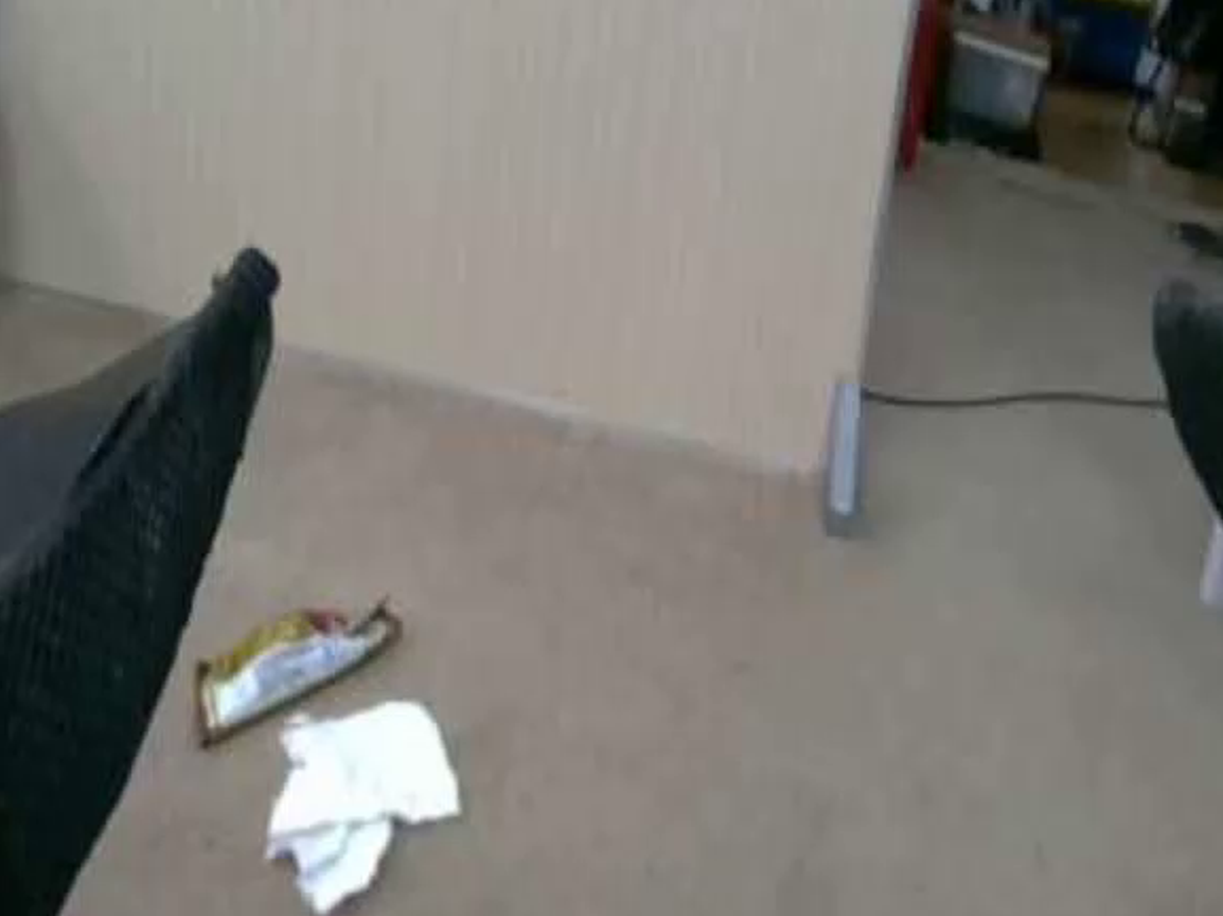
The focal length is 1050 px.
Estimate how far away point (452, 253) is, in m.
1.380
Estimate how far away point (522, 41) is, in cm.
131.7
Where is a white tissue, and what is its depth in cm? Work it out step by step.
Pixel: (367, 770)
Edge pixels: (267, 853), (434, 719)
Apparent span = sqrt((434 - 267)**2 + (853 - 719)**2) = 214 px
Real span ~ 15.7 cm
Distance = focal length * real span / apparent span = 1050 * 15.7 / 214 = 77.0 cm
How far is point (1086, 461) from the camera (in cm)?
159.1
